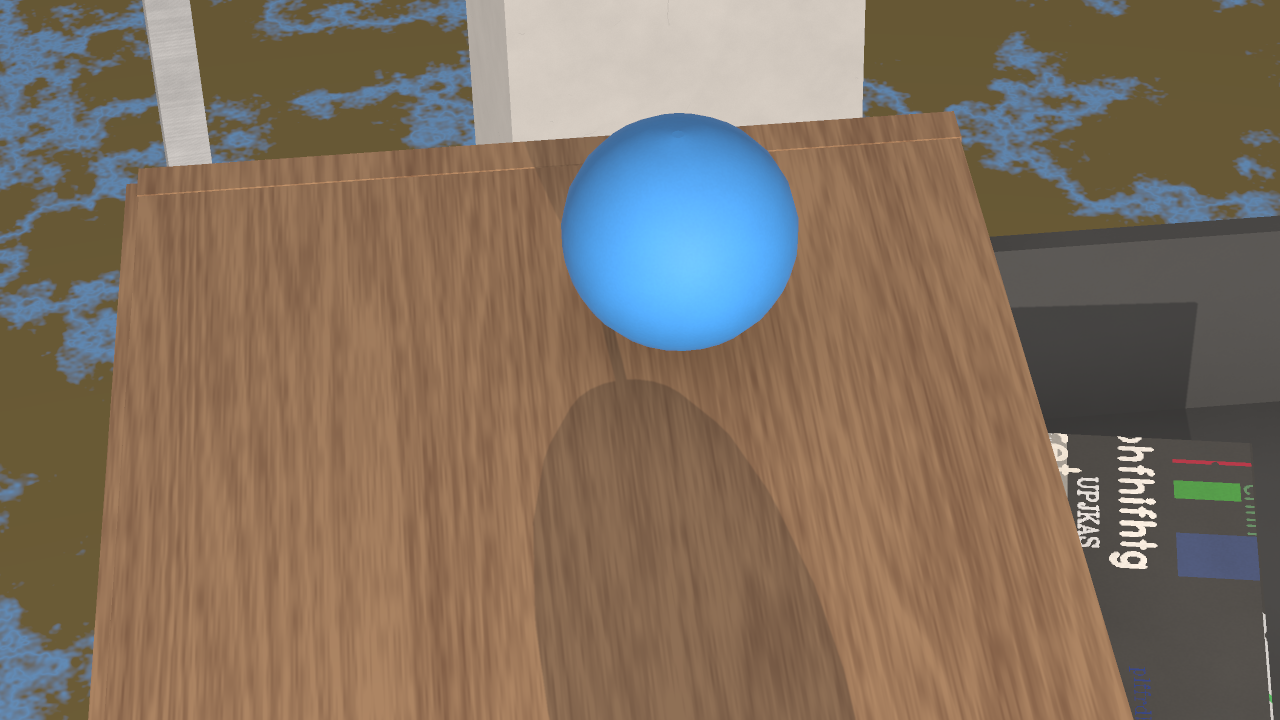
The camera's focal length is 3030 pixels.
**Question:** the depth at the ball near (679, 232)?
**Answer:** approximately 0.82 m

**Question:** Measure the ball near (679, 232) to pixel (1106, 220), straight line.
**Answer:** approximately 1.93 m

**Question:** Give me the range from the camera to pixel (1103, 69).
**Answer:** approximately 2.89 m

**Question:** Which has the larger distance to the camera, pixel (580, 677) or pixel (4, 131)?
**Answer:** pixel (4, 131)

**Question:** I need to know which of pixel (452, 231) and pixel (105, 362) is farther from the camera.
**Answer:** pixel (105, 362)

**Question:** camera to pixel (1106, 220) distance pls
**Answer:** approximately 2.71 m

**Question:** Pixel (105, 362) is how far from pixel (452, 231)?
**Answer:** approximately 1.72 m

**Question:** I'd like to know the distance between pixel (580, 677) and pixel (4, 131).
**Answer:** approximately 2.19 m

